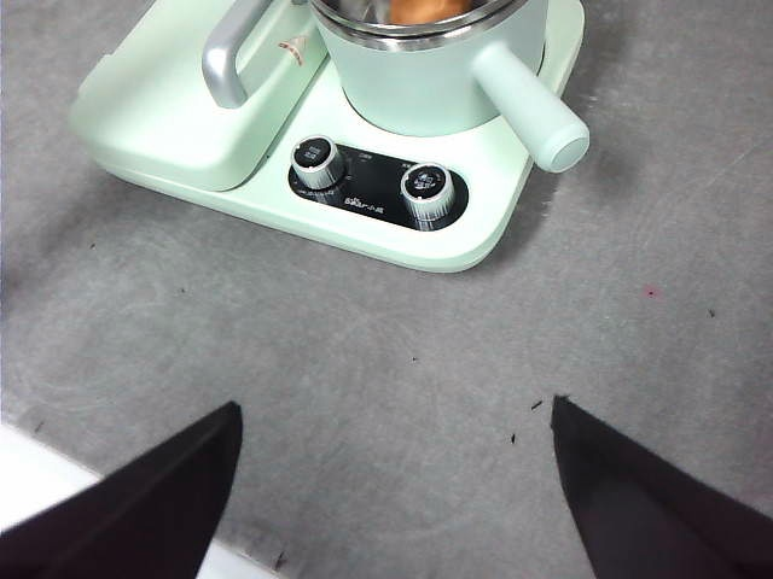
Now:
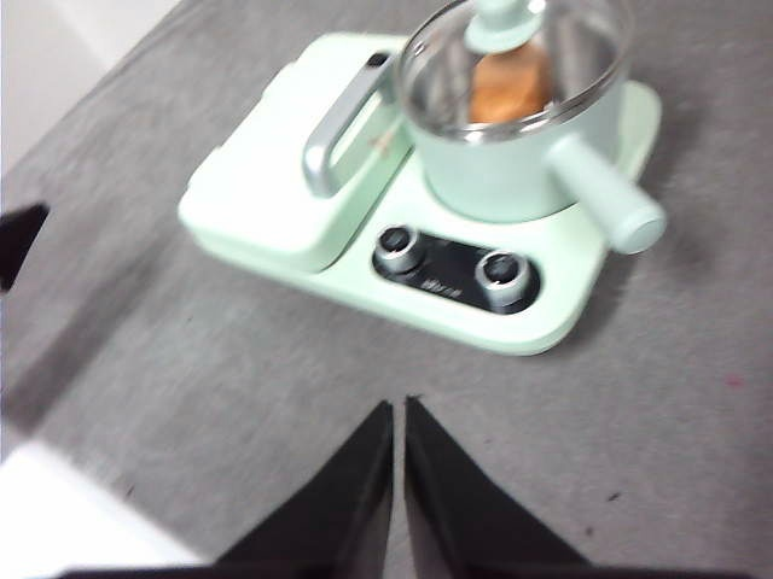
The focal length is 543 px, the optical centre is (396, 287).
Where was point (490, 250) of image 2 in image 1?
[414, 163]
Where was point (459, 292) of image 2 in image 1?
[382, 209]
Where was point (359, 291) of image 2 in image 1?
[277, 210]
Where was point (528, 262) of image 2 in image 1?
[452, 176]
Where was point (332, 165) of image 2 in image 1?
[239, 71]
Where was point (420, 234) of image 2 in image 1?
[340, 147]
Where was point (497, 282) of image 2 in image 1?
[420, 197]
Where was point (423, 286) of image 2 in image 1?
[344, 203]
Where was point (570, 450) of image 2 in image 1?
[494, 363]
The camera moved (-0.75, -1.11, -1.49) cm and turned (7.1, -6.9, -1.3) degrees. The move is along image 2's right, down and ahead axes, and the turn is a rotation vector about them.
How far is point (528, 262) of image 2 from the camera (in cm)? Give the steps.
Same point in image 1: (452, 176)
Lens distortion: small
With the camera's turn undone = (452, 176) rotated by (-7.1, 6.9, 1.3) degrees = (520, 245)
Shift in y = 245 - 262 = -17 px
Pixels from centre = 245 - 287 = -42 px
Depth = (focal length · move down - pixels from centre · move ahead) / shift = (543 · (-1.11) - (-42) · (-1.49)) / (-17) = (-602.73 - 62.58) / (-17) = -665.31 / (-17) = 39.1 cm
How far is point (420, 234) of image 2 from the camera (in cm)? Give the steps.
Same point in image 1: (340, 147)
Lens distortion: small
With the camera's turn undone = (340, 147) rotated by (-7.1, 6.9, 1.3) degrees = (409, 217)
Shift in y = 217 - 234 = -17 px
Pixels from centre = 217 - 287 = -70 px
Depth = (focal length · move down - pixels from centre · move ahead) / shift = (543 · (-1.11) - (-70) · (-1.49)) / (-17) = (-602.73 - 104.3) / (-17) = -707.03 / (-17) = 41.6 cm
